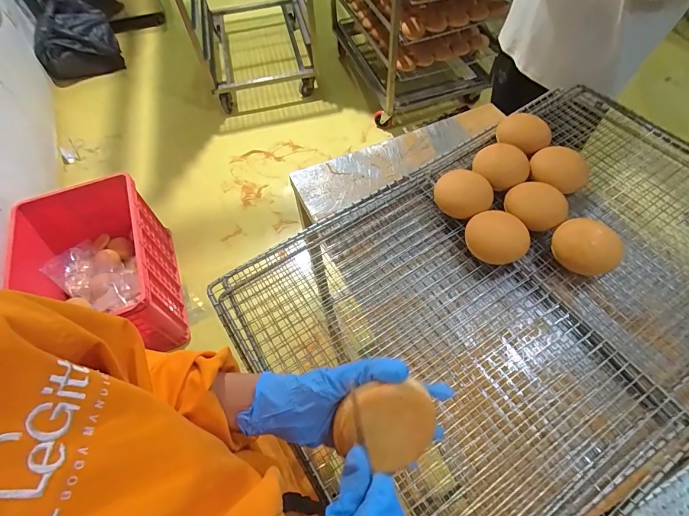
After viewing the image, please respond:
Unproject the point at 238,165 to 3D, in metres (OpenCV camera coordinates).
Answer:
(-0.571, -0.501, 1.957)

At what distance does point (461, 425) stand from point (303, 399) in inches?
10.62

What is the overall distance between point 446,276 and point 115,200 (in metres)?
1.38

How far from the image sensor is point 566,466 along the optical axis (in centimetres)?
46.2

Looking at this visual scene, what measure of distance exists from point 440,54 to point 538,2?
973 millimetres

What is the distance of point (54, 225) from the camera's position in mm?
1436

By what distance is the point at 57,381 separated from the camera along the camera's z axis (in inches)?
8.11

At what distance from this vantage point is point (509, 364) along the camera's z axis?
529 millimetres

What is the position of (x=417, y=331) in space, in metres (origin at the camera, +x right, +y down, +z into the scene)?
(0.112, 0.113, 0.561)

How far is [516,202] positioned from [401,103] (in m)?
1.45

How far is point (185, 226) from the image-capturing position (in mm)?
1847

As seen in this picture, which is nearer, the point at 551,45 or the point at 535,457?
the point at 535,457

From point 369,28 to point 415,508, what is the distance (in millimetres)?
2085

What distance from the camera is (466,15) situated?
1586 millimetres

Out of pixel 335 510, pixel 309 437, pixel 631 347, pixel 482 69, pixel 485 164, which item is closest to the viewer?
pixel 335 510

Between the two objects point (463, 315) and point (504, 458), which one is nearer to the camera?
point (504, 458)

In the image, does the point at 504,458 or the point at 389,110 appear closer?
the point at 504,458

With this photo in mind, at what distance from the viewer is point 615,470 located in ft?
1.50

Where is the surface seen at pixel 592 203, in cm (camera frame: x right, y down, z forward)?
(45.8, -10.0, 66.8)

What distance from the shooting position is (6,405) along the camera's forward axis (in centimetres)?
18.6

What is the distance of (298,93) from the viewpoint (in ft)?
7.20

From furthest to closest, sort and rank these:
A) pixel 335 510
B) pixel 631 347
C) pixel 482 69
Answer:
pixel 482 69
pixel 631 347
pixel 335 510

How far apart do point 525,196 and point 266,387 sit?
53.2 cm
